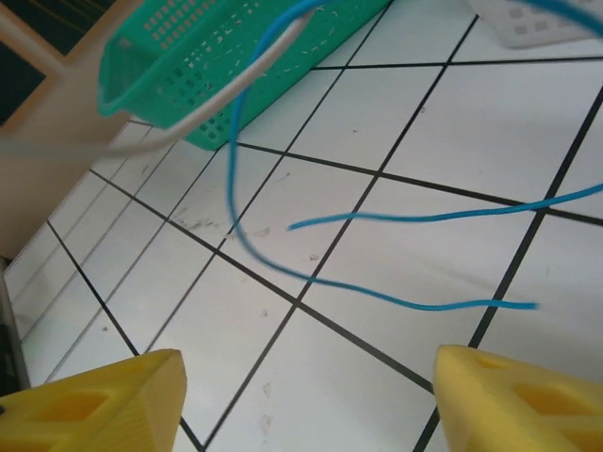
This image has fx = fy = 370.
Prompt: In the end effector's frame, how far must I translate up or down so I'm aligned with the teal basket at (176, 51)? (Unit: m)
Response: up: 0.069 m

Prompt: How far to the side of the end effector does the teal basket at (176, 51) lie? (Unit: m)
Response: left: 0.098 m

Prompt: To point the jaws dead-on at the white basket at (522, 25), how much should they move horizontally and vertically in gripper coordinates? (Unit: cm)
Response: right: 12.5 cm, up: 8.3 cm

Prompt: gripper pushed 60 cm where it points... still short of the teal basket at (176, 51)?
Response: no

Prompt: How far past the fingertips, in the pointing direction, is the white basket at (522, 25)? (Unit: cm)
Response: 17.5 cm

